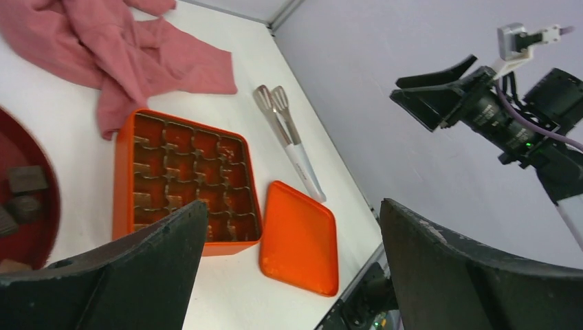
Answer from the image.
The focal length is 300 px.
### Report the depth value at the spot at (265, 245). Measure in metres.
0.491 m.

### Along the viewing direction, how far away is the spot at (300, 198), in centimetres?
60.9 cm.

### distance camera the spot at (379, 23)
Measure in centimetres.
78.6 cm.

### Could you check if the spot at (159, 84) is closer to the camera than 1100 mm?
Yes.

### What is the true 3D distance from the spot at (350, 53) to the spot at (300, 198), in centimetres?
47.5 cm.

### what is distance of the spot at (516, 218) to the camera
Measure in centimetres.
71.7 cm.

